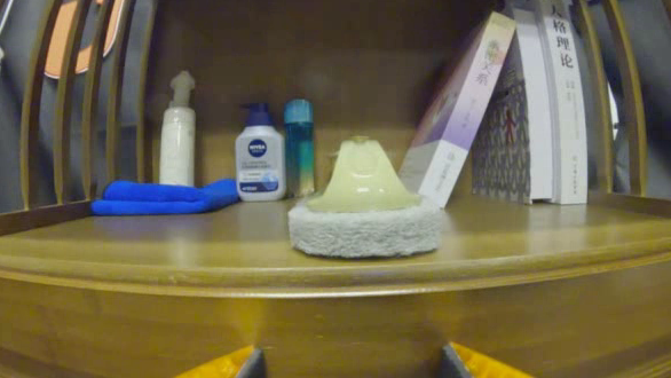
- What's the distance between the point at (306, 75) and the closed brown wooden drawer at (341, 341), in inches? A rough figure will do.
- approx 17 inches
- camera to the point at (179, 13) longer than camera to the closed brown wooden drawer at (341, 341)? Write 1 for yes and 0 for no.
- 1
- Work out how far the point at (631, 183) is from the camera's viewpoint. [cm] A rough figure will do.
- About 25 centimetres.
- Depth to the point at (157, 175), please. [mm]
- Around 485 millimetres.
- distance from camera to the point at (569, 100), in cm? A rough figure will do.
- 31 centimetres or so.
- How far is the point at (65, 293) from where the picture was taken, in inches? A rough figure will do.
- Somewhere near 5 inches.
